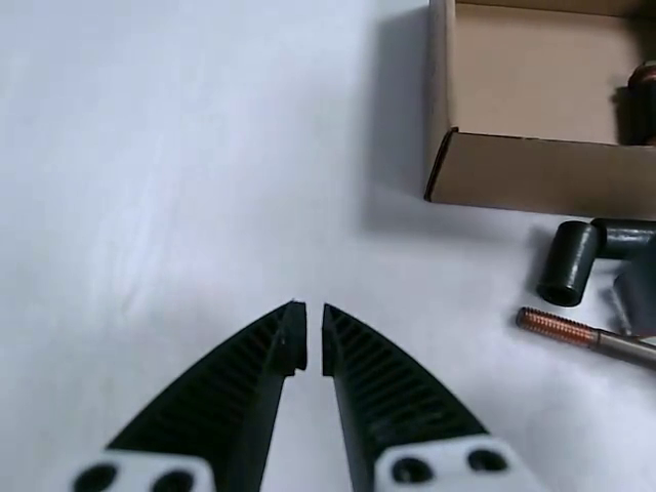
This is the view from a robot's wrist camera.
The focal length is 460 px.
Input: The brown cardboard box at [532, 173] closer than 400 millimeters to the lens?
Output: Yes.
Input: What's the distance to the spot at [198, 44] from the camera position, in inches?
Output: 11.1 inches.
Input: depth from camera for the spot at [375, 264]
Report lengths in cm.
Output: 20.9 centimeters.
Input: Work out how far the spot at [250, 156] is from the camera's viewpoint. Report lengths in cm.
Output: 24.0 centimeters.
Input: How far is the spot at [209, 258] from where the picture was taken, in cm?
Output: 21.1 centimeters.
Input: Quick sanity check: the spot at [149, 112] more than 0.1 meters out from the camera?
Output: Yes.
